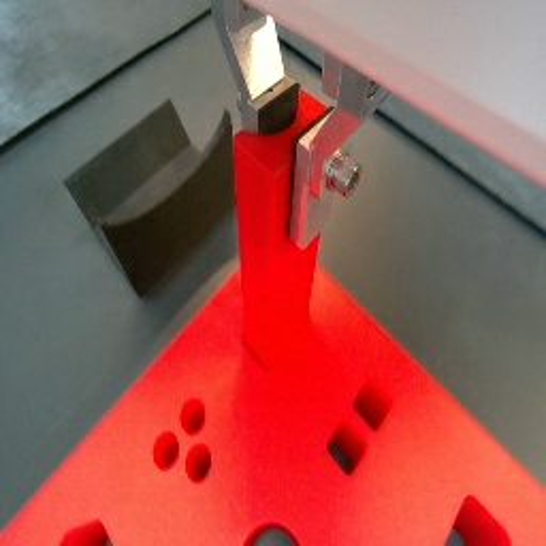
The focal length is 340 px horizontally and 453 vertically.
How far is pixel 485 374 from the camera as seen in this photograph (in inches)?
9.85

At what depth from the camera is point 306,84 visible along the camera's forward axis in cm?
39.4

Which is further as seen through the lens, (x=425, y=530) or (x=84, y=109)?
(x=84, y=109)

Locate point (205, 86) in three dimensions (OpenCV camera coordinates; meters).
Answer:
(-0.073, -0.171, 0.400)

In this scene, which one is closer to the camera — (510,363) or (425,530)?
(425,530)

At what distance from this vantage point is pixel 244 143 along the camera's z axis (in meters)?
0.125

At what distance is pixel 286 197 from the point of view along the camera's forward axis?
0.132 m

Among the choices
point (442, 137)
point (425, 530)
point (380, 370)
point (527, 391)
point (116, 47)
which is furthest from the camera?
point (116, 47)

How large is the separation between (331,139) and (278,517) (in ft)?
0.475

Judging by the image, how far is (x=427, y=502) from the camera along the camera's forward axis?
0.175m

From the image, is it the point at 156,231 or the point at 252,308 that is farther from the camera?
the point at 156,231

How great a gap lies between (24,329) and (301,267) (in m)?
0.250

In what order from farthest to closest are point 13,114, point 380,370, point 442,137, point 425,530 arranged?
1. point 13,114
2. point 442,137
3. point 380,370
4. point 425,530

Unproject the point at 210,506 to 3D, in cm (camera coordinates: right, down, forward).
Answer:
(-3.0, 9.3, 17.8)

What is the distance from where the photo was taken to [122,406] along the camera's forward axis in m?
0.201

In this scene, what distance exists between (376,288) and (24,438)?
286 mm

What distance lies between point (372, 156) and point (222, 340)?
224mm

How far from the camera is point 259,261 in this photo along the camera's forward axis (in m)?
0.155

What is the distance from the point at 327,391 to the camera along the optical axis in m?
0.200

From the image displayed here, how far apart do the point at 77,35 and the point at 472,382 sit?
486 mm

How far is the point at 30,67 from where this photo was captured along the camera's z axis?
370 millimetres

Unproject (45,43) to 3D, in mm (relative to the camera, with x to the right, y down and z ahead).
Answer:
(-250, -197, 375)

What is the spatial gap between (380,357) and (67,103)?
411mm
